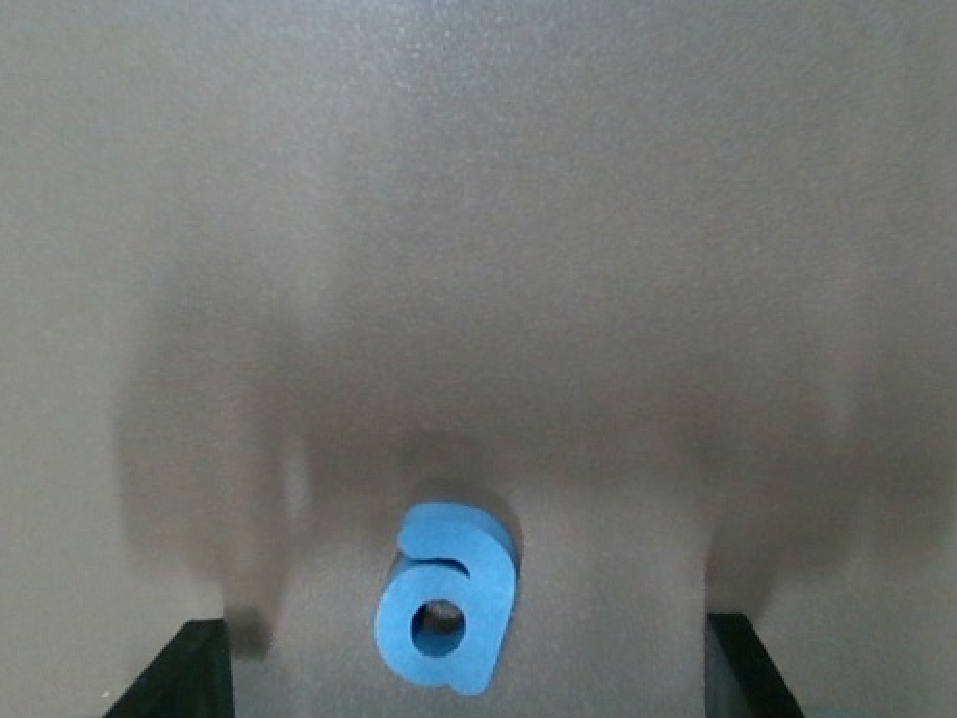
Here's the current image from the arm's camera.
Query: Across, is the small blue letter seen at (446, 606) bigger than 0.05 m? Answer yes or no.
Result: No.
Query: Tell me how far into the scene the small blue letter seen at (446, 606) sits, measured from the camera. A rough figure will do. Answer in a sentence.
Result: The distance from the camera to the small blue letter seen at (446, 606) is 15 cm.
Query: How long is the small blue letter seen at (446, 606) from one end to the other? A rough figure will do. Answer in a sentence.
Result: A ruler laid along the small blue letter seen at (446, 606) would read about 3 cm.
